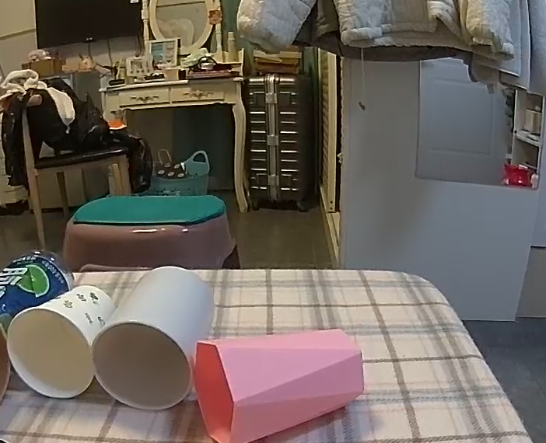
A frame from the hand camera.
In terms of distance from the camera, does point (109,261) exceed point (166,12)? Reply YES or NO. NO
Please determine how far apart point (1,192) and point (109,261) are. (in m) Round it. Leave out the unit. 2.2
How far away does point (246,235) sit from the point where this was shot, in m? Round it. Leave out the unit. 2.2
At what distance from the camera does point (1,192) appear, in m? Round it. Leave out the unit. 2.6
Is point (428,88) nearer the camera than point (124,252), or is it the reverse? point (124,252)
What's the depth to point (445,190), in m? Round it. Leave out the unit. 1.3
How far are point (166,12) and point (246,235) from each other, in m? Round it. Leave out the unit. 1.4
